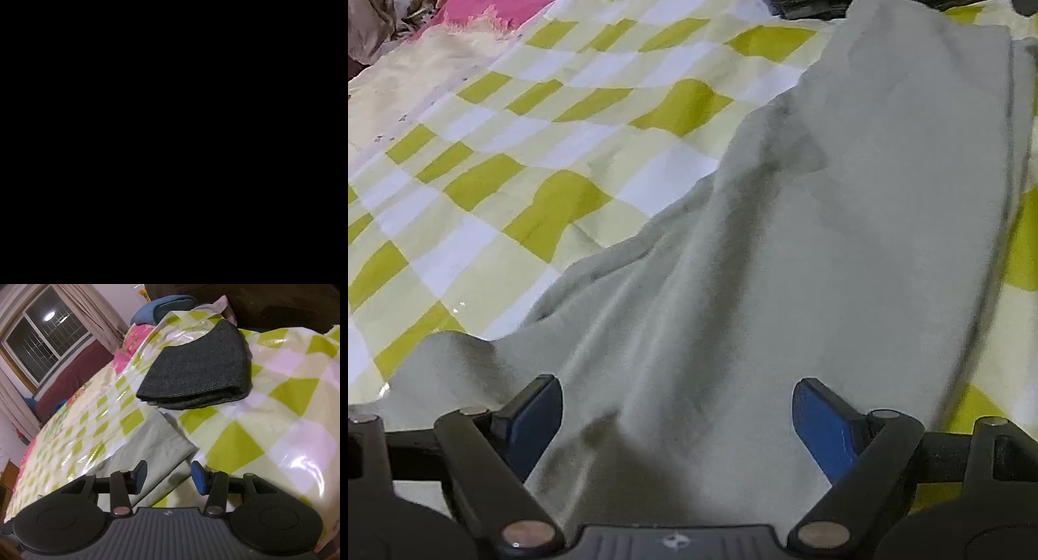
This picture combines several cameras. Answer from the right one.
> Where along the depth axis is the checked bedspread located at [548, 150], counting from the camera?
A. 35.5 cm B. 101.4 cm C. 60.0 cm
A
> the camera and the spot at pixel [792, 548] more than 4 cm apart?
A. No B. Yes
B
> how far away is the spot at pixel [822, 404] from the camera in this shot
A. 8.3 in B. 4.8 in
B
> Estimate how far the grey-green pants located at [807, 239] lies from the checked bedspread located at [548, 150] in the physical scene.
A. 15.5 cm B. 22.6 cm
B
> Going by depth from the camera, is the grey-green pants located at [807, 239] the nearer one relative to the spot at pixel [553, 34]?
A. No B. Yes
B
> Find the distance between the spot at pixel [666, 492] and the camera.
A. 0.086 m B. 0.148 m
B
